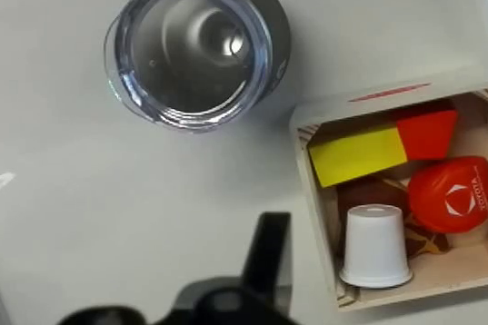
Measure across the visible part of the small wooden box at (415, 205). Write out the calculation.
Actual size ≈ 13.8 cm
Edge pixels: (393, 86), (432, 295)
Apparent size = √((432 - 393)² + (295 - 86)²) = 213 px
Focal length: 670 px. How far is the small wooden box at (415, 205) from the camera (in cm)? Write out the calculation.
Depth = focal length × actual size / apparent size = 670 × 13.8 / 213 = 43.4 cm
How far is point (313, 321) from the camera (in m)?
0.505
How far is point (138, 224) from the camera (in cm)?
48.5
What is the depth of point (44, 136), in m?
0.468
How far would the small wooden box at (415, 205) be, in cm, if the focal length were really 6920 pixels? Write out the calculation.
Depth = focal length × actual size / apparent size = 6920 × 13.8 / 213 = 448.3 cm
